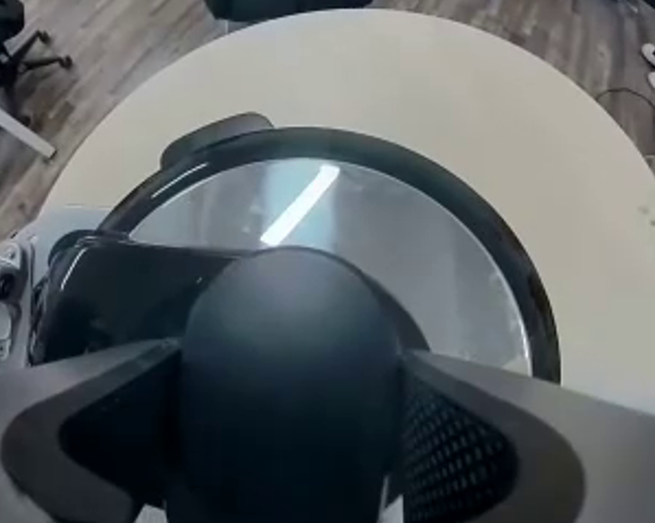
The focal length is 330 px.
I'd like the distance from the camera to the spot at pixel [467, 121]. 41.8 centimetres, roughly.
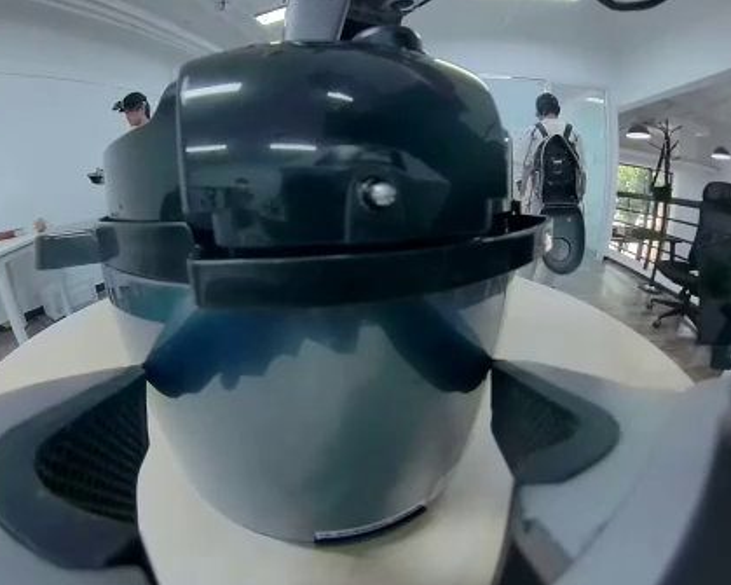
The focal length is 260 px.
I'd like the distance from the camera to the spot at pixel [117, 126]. 161.7 centimetres, roughly.
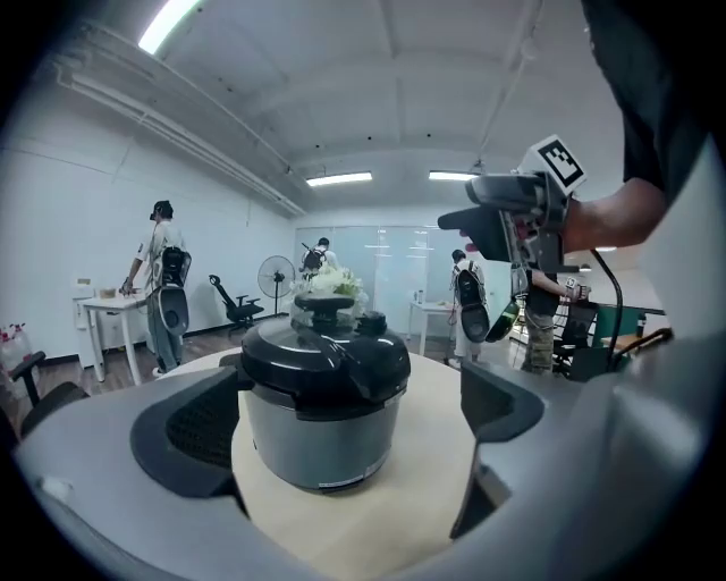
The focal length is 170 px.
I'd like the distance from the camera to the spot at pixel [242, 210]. 273.7 centimetres, roughly.
